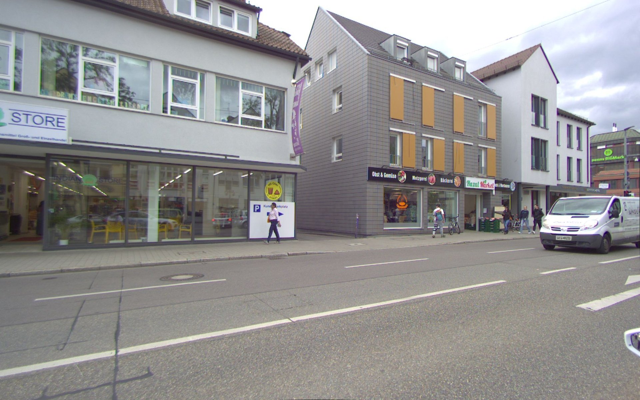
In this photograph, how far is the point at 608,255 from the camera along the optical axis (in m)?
9.60

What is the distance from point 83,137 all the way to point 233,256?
21.0ft

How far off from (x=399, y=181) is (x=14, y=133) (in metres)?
15.4

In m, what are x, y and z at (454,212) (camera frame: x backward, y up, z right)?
(-20.41, -0.59, 8.20)

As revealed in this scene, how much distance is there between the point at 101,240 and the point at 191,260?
4.32 m

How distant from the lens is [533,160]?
2541 centimetres

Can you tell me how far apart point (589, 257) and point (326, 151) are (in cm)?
1352

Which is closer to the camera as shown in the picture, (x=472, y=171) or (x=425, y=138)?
(x=425, y=138)

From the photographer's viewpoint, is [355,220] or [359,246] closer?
[359,246]

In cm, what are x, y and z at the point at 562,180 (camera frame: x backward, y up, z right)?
(-3266, 205, 2392)

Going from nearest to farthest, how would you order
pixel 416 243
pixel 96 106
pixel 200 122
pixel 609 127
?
pixel 96 106 → pixel 200 122 → pixel 416 243 → pixel 609 127

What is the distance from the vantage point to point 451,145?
65.8ft

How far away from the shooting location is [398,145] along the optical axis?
59.3ft

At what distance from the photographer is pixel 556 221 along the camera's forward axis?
39.8ft

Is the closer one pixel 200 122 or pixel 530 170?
pixel 200 122

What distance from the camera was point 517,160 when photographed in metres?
24.1

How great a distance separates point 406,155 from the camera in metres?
18.0

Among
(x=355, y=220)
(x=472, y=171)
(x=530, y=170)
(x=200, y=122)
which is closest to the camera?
(x=200, y=122)

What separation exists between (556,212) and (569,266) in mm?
5781

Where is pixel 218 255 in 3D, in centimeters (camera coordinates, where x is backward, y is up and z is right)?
(-964, -149, -305)

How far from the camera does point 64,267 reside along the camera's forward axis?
7783mm

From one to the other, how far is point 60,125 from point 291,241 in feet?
27.5

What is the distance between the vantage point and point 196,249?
10.7 meters
